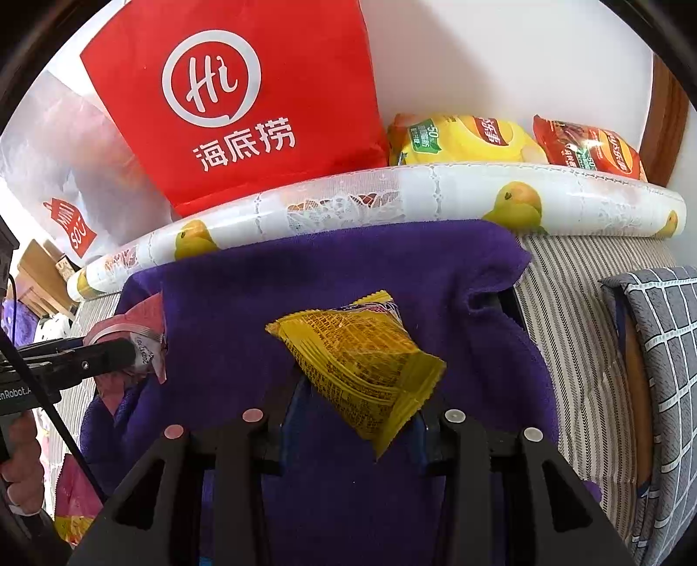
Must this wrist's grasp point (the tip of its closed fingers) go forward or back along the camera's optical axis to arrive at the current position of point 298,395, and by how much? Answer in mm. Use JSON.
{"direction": "back", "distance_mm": 37}

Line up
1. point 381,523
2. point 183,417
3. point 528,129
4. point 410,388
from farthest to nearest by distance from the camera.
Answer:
1. point 528,129
2. point 183,417
3. point 381,523
4. point 410,388

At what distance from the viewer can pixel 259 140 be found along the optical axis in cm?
17.5

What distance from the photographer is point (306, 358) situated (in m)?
0.095

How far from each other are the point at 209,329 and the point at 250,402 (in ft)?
0.245

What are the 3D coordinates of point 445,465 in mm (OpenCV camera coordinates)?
(26, 49, 63)

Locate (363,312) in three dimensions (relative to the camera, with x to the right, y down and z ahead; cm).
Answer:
(0.4, 0.6, 10.3)

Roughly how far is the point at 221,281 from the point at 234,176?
0.094m

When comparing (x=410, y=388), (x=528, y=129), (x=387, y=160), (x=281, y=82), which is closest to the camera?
(x=410, y=388)

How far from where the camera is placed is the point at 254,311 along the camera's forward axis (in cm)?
19.2

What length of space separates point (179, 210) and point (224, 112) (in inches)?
5.24

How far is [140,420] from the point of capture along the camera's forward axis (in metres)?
0.154

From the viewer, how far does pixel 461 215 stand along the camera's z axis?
16.2 cm

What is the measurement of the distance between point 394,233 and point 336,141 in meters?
0.086

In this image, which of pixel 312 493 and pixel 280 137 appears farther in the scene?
pixel 280 137

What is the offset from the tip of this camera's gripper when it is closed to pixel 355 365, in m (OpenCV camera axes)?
(-0.001, -0.014, -0.043)

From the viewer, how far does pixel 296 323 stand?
0.106 m

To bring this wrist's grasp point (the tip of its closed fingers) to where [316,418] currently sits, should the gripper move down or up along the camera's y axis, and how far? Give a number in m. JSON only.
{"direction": "down", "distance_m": 0.034}

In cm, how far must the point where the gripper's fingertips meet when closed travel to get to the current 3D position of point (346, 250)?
8.2

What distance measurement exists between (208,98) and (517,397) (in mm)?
274

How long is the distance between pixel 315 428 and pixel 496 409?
100 millimetres

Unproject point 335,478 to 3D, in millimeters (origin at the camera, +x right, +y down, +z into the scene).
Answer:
(-10, 100, 123)

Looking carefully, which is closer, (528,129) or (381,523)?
(381,523)

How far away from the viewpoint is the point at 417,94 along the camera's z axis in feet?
0.775

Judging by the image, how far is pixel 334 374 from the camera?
0.287ft

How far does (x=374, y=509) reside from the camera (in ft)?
0.359
